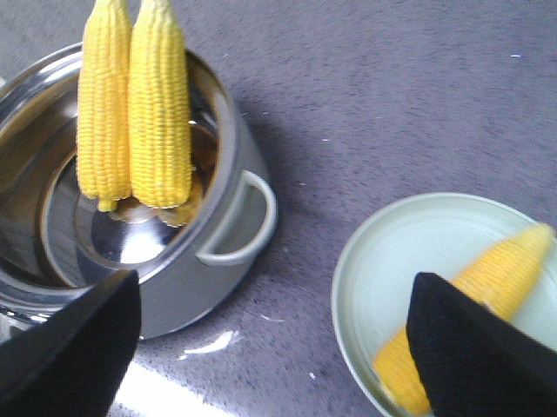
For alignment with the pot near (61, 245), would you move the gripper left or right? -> left
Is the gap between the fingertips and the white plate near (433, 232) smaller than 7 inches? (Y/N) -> N
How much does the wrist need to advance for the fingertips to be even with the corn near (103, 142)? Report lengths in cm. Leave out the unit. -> 25.0
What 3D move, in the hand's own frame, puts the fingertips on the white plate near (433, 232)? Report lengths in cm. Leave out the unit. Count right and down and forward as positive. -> 13.9, 9.7, 24.3
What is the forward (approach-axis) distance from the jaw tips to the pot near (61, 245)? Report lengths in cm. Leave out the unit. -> 26.3
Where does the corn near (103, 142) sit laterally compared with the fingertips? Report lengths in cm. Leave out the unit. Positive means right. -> -14.2
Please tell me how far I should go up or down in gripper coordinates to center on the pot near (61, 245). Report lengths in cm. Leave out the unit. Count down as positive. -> 11.8
